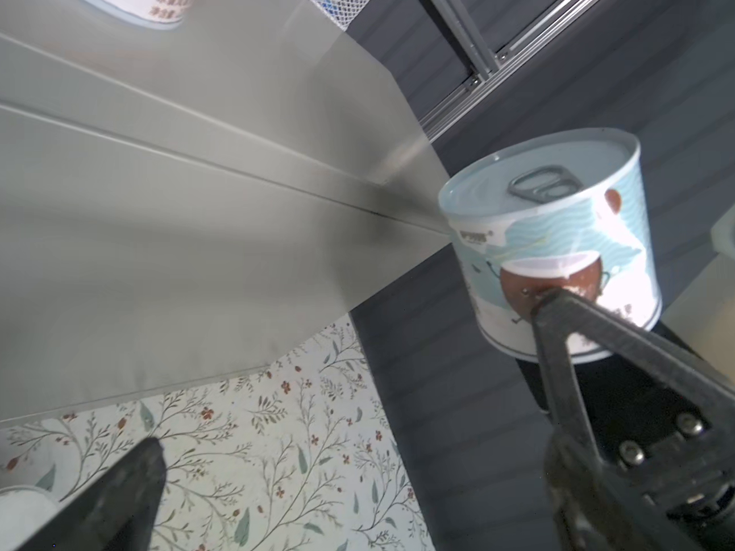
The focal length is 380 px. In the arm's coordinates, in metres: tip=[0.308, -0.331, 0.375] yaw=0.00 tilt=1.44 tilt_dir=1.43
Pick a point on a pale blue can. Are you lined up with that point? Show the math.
Pale blue can: pixel (557, 233)
Where the gripper would land if it went straight down: below the picture
Gap right in the picture ≈ 0.035 m
Gap up in the picture ≈ 0.059 m
Picture right, in the arm's axes = (cos(yaw), sin(yaw)) = (cos(0.00), sin(0.00)) = (1.000, 0.000)
Picture up, in the arm's axes = (-sin(yaw), cos(yaw)) = (0.000, 1.000)
Move = gap right × picture right + gap up × picture up = 0.035 × (1.000, 0.000) + 0.059 × (0.000, 1.000) = (0.035, 0.059) m
Goal = tip + move = (0.308, -0.331) + (0.035, 0.059) = (0.343, -0.272) m
Length of the move = √(0.035² + 0.059²) = 0.069 m
Lined up (within 0.02 m)? 0.069 ≥ 0.02, so no
